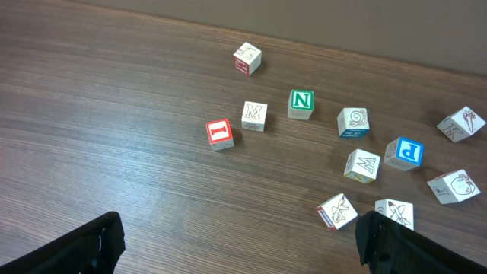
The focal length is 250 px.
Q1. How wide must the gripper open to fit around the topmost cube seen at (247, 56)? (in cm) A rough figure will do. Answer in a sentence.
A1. The true width of the topmost cube seen at (247, 56) is 4 centimetres.

